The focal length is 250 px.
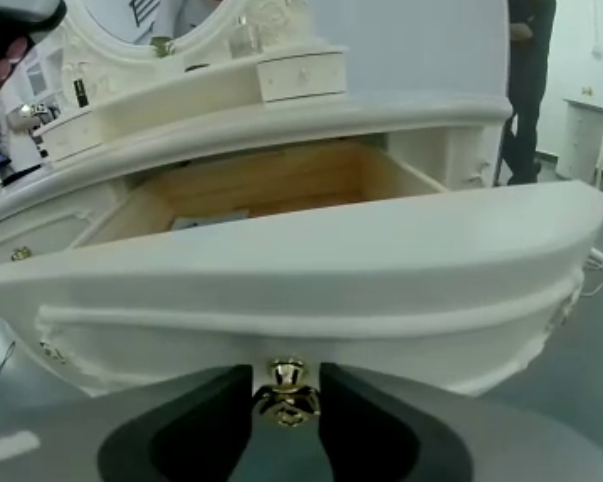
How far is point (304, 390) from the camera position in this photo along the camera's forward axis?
9.7 cm

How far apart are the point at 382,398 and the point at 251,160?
1.124 feet

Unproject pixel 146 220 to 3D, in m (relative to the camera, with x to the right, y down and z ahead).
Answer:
(-0.202, -0.027, 0.299)

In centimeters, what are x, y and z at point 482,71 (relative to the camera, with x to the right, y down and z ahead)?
(46.5, -42.6, 50.2)

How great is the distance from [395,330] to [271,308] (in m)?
0.049

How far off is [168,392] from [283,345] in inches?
1.86

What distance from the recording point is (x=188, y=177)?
0.350m

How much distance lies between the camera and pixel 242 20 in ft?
1.328

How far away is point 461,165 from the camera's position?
281mm

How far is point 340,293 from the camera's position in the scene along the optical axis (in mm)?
91

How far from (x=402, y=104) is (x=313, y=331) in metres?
0.223

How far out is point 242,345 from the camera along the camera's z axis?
10.1 centimetres

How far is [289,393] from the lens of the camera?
0.316 feet

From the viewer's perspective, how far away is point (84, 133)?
0.434 meters

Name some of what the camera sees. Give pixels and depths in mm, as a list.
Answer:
- gold knob [288, 392]: 96 mm

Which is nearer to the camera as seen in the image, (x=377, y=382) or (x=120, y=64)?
(x=377, y=382)

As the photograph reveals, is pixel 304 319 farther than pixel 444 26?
No

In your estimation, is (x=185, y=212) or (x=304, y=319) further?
(x=185, y=212)
